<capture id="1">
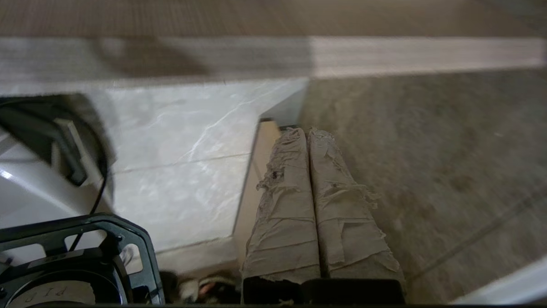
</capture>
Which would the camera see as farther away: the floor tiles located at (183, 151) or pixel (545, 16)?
the floor tiles located at (183, 151)
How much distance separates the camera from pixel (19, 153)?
42.0 cm
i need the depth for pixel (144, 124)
70.5 cm
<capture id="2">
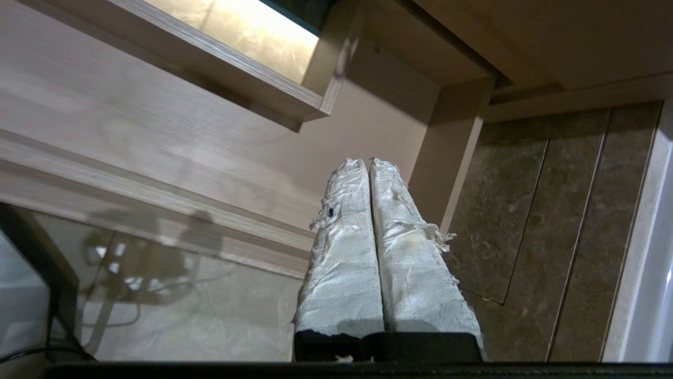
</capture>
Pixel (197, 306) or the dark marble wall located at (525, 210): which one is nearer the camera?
the dark marble wall located at (525, 210)
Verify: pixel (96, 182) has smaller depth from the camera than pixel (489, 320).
yep
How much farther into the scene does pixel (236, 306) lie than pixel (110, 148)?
33.5 cm
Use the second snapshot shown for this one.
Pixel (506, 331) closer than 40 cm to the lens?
nope
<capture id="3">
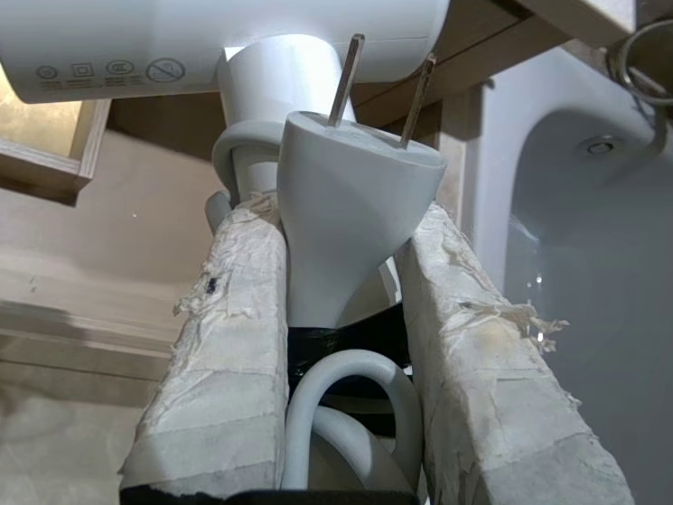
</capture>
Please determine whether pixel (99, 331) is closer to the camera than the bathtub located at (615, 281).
yep
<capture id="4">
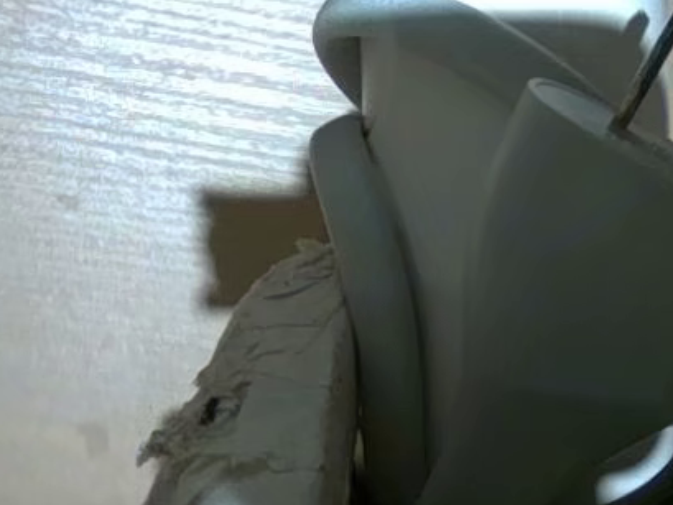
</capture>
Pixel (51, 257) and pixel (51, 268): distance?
0.2 cm
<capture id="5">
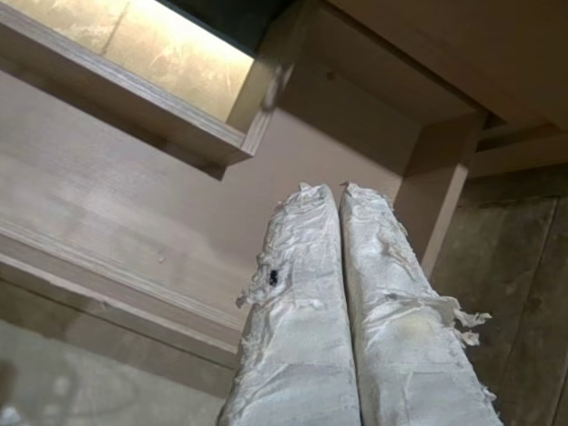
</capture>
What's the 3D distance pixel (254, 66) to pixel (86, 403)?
56.6 cm
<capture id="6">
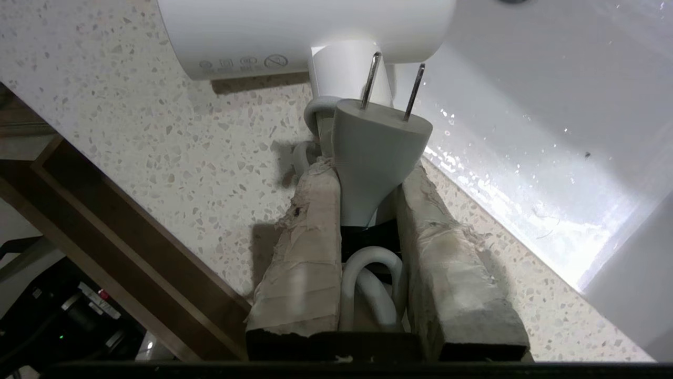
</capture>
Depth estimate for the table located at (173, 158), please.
19.1 cm
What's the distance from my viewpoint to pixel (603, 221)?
31.3 cm
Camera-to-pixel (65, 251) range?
59.2 cm
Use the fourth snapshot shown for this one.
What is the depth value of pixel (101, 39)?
19.8 cm
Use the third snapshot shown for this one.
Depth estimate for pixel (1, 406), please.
90.2 cm
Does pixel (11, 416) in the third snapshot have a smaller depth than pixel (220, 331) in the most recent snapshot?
nope
